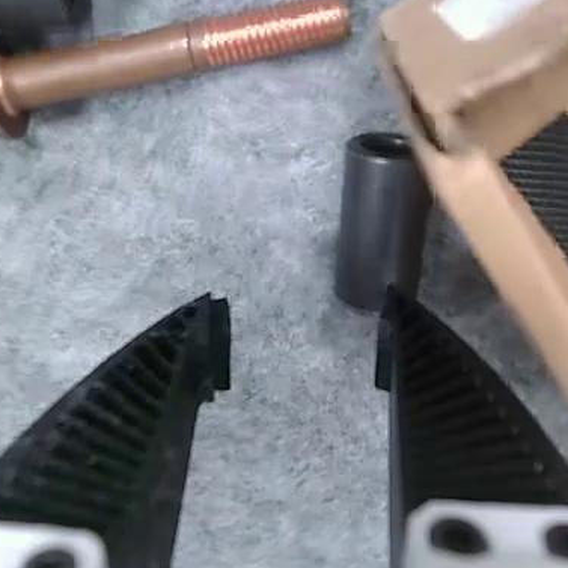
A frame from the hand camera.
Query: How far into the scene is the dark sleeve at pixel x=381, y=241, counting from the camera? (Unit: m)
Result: 0.132 metres
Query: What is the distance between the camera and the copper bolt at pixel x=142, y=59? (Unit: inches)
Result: 4.9 inches
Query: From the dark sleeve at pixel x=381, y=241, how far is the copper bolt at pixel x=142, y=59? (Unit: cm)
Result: 5.6 centimetres
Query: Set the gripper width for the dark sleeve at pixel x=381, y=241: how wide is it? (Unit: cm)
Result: 1.7 centimetres
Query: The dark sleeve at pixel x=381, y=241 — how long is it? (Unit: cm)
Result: 3.6 centimetres
